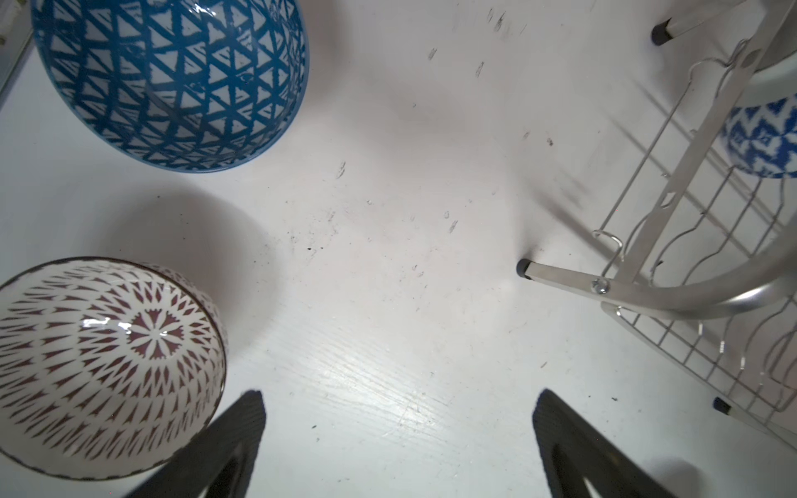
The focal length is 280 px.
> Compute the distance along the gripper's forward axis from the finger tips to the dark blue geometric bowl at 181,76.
13.5 centimeters
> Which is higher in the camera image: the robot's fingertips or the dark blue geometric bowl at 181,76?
The dark blue geometric bowl at 181,76
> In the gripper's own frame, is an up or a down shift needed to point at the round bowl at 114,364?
Down
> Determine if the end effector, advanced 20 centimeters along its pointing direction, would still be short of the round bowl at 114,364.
No
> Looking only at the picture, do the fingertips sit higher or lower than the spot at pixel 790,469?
Higher
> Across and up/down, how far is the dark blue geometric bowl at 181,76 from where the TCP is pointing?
Left by 12.9 centimeters, up by 9.6 centimeters
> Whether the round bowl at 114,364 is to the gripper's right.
No
